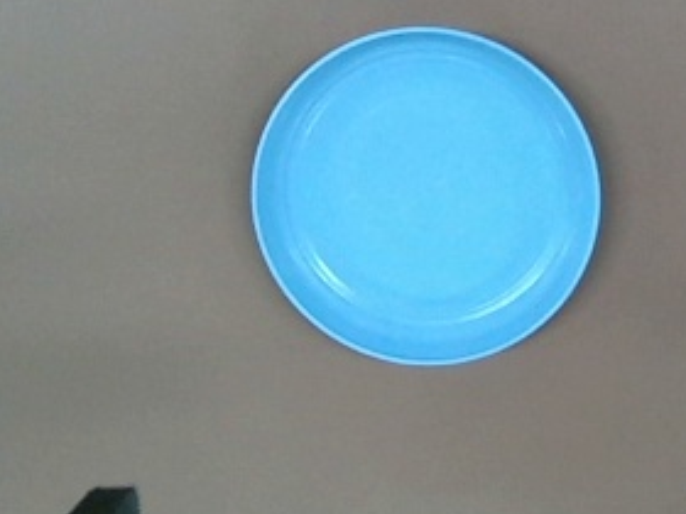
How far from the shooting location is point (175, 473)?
0.645 metres

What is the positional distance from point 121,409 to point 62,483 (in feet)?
0.223

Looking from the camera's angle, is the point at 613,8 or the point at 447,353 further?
the point at 447,353

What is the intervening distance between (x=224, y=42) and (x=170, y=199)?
3.97 inches

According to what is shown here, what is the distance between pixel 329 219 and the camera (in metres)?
0.572

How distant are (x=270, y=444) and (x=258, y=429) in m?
0.012

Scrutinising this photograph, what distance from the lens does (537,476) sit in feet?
1.984

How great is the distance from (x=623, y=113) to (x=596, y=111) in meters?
0.016

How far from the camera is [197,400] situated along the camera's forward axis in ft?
2.057

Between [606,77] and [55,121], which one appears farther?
[55,121]

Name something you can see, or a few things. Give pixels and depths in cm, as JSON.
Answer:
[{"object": "sky-blue plate", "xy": [429, 197], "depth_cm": 55.8}]

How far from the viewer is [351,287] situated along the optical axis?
1.909ft

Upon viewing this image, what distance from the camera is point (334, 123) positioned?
0.553m

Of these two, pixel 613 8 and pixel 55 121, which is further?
pixel 55 121

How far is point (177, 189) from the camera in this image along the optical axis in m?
0.587

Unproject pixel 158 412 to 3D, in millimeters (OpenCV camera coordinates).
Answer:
(-114, 97, 634)

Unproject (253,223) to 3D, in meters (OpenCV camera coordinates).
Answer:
(-0.052, -0.021, 0.586)

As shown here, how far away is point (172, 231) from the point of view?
0.596 m
